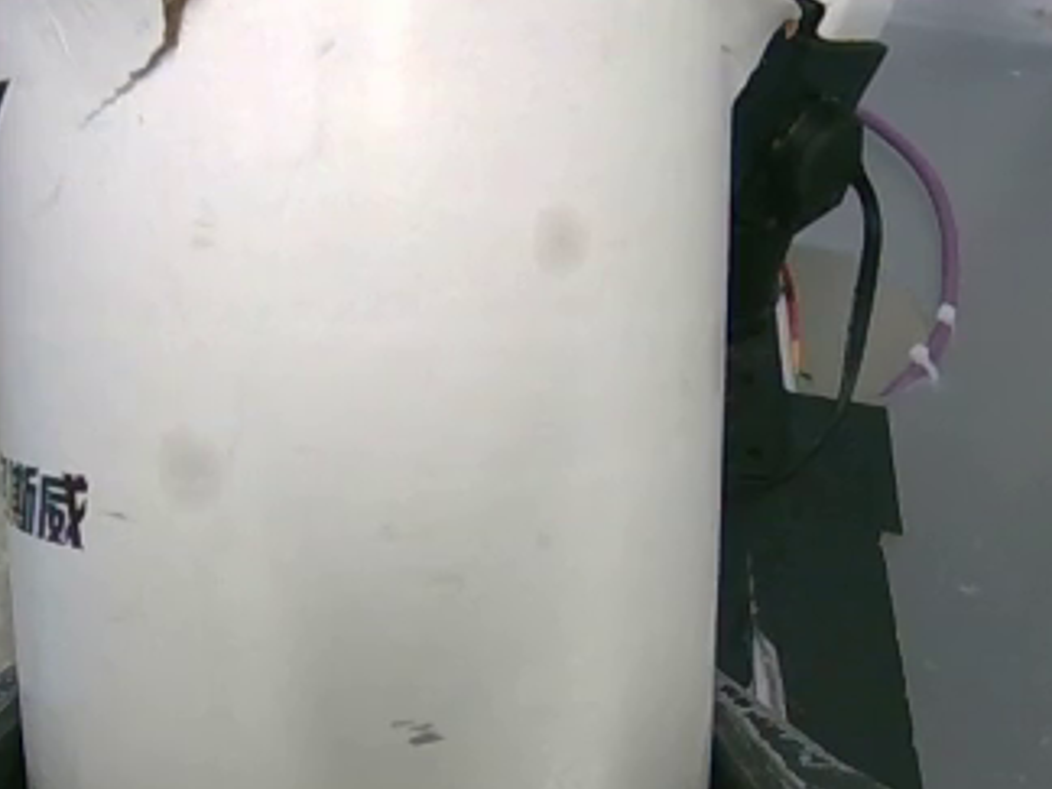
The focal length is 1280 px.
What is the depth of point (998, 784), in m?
0.419
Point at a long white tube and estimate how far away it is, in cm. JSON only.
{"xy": [384, 556], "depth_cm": 8.6}
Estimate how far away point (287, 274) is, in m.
0.082
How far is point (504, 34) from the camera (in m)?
0.081
